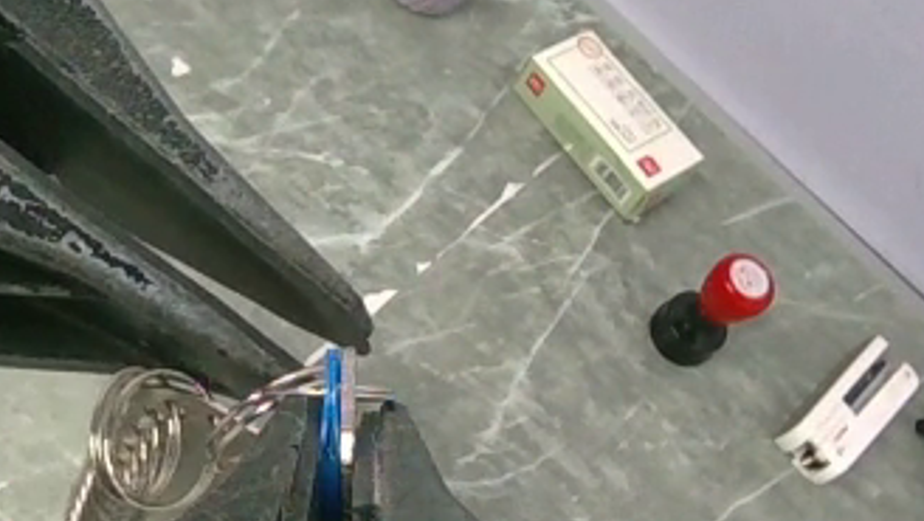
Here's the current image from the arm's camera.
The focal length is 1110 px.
Can you estimate how long the small box is in inches?
It comes to about 4.5 inches.

Q: distance between the white clip @ (854, 412) and the small box @ (578, 88) in inches?
About 9.7 inches.

Can the hand, opened 5 inches, get around the small box? Write 1 for yes and 0 for no.
1

Tell me the distance between the camera and the small box. I need it in inches.
It's 26.4 inches away.

Where along the depth axis is the white clip, counting from the camera in inches?
That's 24.9 inches.

